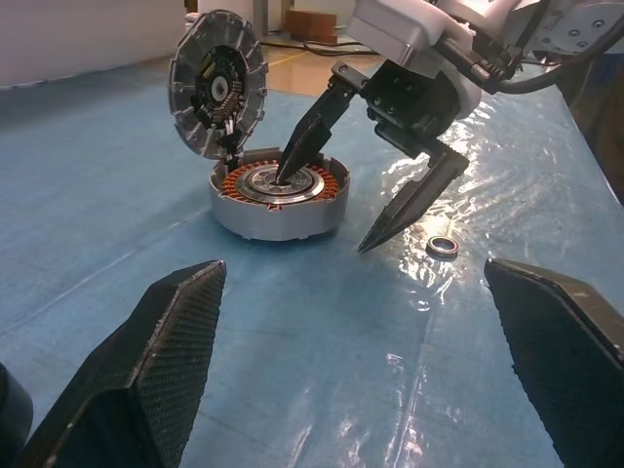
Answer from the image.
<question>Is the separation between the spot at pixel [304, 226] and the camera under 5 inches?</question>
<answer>no</answer>
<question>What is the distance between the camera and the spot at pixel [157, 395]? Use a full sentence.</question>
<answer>Seen from the camera, the spot at pixel [157, 395] lies at a depth of 2.5 inches.</answer>
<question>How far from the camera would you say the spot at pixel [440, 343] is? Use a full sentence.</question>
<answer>The image puts the spot at pixel [440, 343] at a depth of 7.3 inches.</answer>
